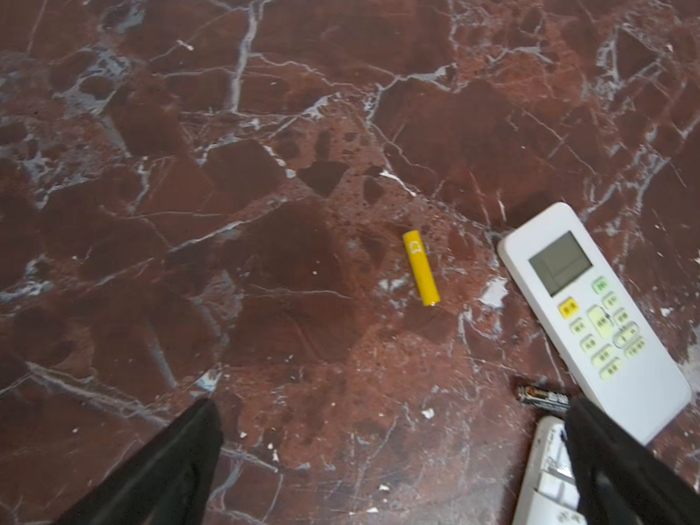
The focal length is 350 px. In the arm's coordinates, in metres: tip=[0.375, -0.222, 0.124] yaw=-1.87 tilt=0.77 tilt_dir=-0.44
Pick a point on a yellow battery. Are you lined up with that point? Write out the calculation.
Yellow battery: at (413, 241)
Spot straight below the gripper: (362, 376)
Offset right in the picture ~ 0.029 m
Offset up in the picture ~ 0.073 m
Picture right, in the arm's axes = (cos(yaw), sin(yaw)) = (cos(-1.87), sin(-1.87)) = (-0.295, -0.956)
Picture up, in the arm's axes = (-sin(yaw), cos(yaw)) = (0.956, -0.295)
Move = offset right * picture right + offset up * picture up = 0.029 * (-0.295, -0.956) + 0.073 * (0.956, -0.295) = (0.061, -0.049) m
New position = tip + move = (0.375, -0.222) + (0.061, -0.049) = (0.436, -0.271) m
Length of the move = sqrt(0.061**2 + (-0.049)**2) = 0.078 m
Lined up (within 0.02 m)? 0.078 >= 0.02, so no
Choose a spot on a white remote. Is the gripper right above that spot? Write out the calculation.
White remote: at (611, 350)
Spot straight below the gripper: (362, 376)
Offset right in the picture ~ 0.144 m
Offset up in the picture ~ 0.012 m
Picture right, in the arm's axes = (cos(yaw), sin(yaw)) = (cos(-1.87), sin(-1.87)) = (-0.295, -0.956)
Picture up, in the arm's axes = (-sin(yaw), cos(yaw)) = (0.956, -0.295)
Move = offset right * picture right + offset up * picture up = 0.144 * (-0.295, -0.956) + 0.012 * (0.956, -0.295) = (-0.031, -0.141) m
New position = tip + move = (0.375, -0.222) + (-0.031, -0.141) = (0.344, -0.363) m
Length of the move = sqrt((-0.031)**2 + (-0.141)**2) = 0.144 m
Lined up (within 0.02 m)? 0.144 >= 0.02, so no
